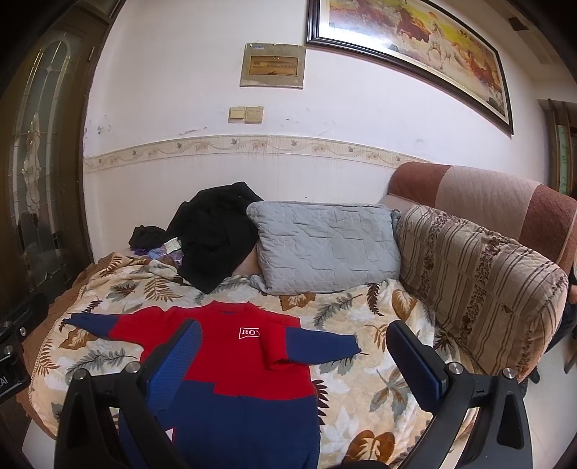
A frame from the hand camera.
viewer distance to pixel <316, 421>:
32.1 cm.
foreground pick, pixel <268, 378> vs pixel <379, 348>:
Pixel <268, 378>.
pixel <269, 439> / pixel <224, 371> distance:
18.9 cm.
